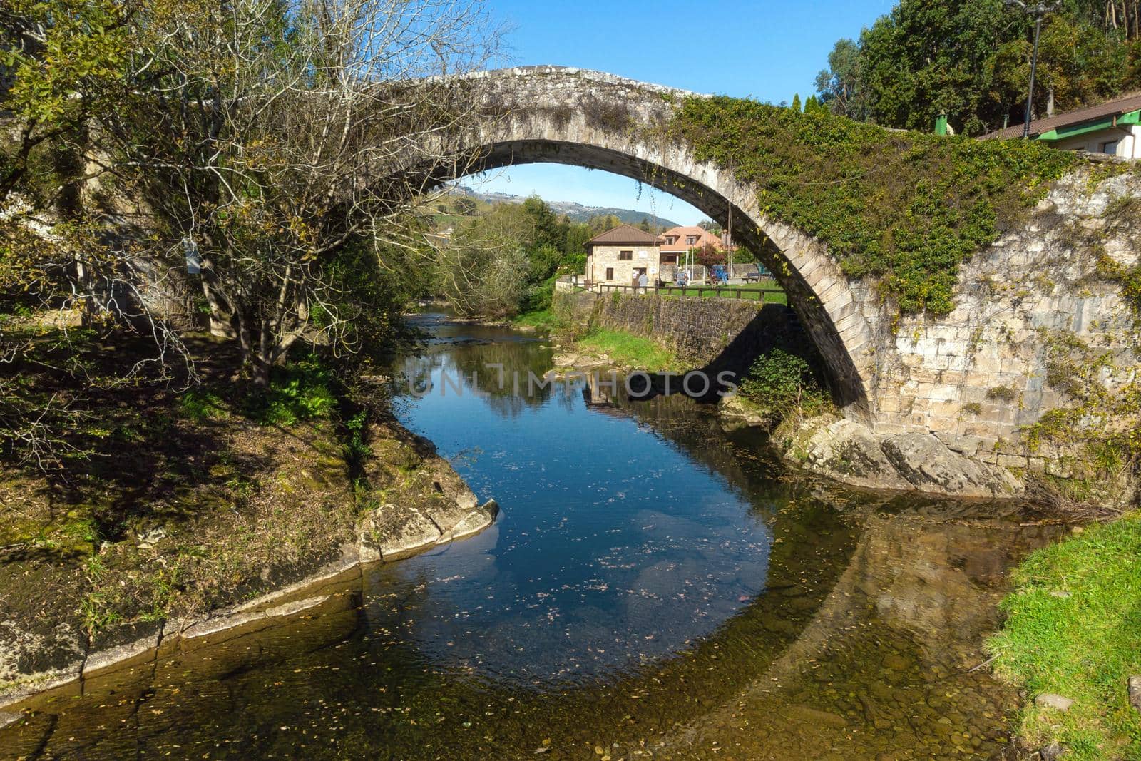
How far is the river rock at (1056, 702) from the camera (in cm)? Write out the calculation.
Opposite edges: (1035, 697), (1071, 705)
Real size: about 29.3 cm
Apparent size = sqrt((1071 - 1035)^2 + (705 - 697)^2) = 37 px
Focal length: about 650 px
Depth = focal length * real size / apparent size = 650 * 29.3 / 37 = 514.7 cm
